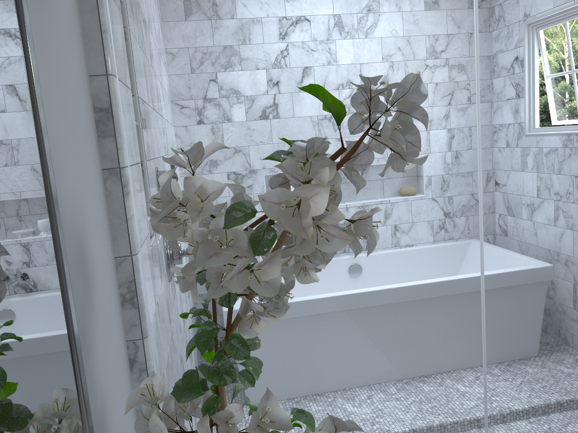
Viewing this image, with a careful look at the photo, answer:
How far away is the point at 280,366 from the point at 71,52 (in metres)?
3.69

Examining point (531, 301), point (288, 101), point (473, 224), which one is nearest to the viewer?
point (531, 301)

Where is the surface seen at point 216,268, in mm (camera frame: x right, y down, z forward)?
(-81, 57, 557)

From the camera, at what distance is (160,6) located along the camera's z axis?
5846 millimetres

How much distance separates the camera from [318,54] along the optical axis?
18.4 feet

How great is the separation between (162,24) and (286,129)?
197 cm

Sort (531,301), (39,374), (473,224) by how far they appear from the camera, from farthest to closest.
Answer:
(473,224)
(531,301)
(39,374)

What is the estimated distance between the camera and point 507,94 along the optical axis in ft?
16.5

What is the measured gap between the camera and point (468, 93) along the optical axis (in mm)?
5227

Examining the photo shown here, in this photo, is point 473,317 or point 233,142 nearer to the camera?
point 473,317

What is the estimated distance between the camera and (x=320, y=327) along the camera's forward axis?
414 centimetres

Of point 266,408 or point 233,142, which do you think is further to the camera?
point 233,142

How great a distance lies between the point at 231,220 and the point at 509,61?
5316mm

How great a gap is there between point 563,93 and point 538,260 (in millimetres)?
1702

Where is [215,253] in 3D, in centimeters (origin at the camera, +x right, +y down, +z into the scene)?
(-8, 4, 54)

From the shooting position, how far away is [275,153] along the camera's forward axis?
1.87ft

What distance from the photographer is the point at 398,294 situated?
4026 millimetres

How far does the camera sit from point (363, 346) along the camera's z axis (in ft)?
13.0

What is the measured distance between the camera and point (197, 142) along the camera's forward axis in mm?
525

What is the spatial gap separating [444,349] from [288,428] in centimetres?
347

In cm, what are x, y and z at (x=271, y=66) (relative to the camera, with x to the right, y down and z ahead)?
(-20, -170, 567)

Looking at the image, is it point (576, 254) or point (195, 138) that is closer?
point (576, 254)

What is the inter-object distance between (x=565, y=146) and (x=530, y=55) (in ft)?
3.71
